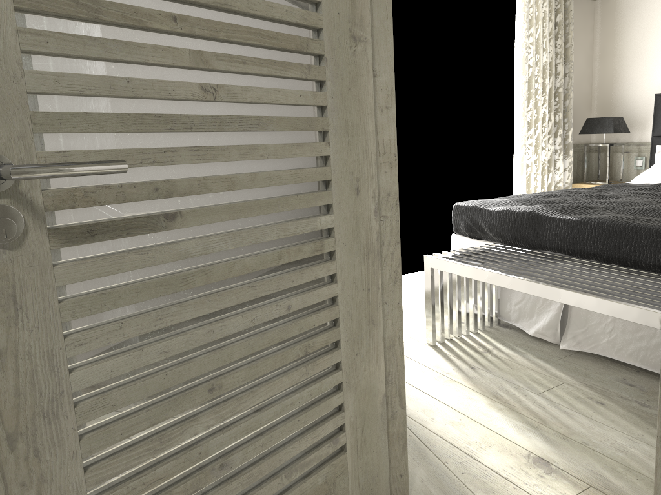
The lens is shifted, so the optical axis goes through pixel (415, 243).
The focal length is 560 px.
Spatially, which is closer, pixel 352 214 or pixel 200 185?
pixel 200 185

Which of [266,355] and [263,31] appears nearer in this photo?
[263,31]

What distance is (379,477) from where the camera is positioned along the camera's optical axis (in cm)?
185

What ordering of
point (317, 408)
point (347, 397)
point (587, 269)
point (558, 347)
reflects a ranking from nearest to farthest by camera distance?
point (317, 408)
point (347, 397)
point (587, 269)
point (558, 347)

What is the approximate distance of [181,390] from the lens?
123 cm

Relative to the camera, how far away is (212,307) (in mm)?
1251

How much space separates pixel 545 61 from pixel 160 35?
5138 mm

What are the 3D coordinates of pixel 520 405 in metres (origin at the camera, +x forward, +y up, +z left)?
(2.67, -0.77, -0.50)

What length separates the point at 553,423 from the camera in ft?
8.17

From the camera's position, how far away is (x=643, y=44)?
19.1 ft

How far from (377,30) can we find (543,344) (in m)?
2.33

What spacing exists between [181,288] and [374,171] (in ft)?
2.33

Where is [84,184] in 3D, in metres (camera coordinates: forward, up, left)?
(1.02, 0.11, 0.60)

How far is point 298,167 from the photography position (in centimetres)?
147

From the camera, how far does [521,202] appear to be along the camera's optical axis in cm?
398

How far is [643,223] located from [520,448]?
1.38 m

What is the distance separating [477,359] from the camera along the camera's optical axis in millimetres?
3223

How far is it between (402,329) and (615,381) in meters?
1.54

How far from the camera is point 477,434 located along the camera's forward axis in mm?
2416

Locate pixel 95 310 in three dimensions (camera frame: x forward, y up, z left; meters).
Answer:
(1.04, -0.12, 0.59)

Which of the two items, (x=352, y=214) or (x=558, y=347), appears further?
(x=558, y=347)

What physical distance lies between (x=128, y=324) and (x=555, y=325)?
106 inches

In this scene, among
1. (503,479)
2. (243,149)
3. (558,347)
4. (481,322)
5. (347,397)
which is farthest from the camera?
(481,322)
